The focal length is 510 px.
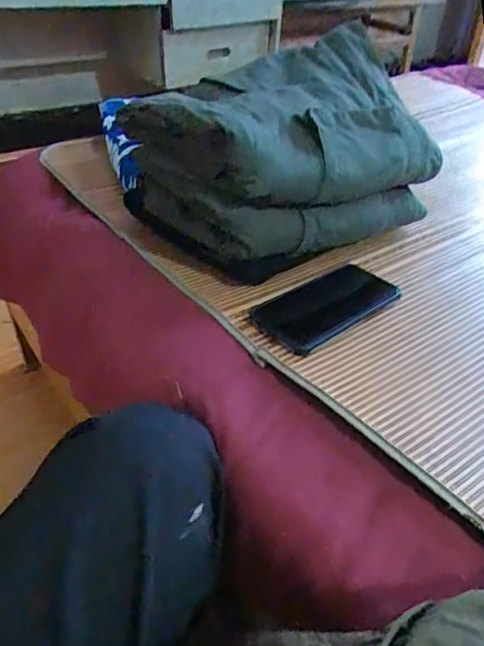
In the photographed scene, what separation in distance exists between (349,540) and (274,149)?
1.056 feet

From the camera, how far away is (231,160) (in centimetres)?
45.9

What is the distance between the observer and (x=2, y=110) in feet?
5.734

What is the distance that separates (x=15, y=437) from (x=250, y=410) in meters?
0.690

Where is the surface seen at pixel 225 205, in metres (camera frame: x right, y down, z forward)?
(-0.016, -0.112, 0.492)

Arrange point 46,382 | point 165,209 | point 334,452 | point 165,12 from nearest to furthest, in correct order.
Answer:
point 334,452 < point 165,209 < point 46,382 < point 165,12

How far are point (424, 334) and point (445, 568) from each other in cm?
23.7

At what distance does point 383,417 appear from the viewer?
1.383 feet

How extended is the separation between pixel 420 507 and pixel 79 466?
24.3cm

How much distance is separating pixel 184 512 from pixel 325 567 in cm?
10.3

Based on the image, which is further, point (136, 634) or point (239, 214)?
point (239, 214)

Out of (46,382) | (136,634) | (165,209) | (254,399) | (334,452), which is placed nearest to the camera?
(136,634)

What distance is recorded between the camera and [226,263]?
1.794 feet

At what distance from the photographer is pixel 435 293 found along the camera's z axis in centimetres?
57.5

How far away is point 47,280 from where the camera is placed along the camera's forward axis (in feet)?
2.389

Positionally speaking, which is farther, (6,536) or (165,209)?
(165,209)

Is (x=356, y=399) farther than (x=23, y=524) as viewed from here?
Yes

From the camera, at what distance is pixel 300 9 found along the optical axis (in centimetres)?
145.5

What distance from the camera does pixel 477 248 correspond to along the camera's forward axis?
0.654m

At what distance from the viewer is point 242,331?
1.647 feet

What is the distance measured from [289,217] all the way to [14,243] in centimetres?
39.6

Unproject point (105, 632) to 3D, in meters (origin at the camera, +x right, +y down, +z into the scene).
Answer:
(-0.088, 0.200, 0.331)

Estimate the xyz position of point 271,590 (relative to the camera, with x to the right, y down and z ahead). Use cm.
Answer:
(2.0, 18.1, 34.6)
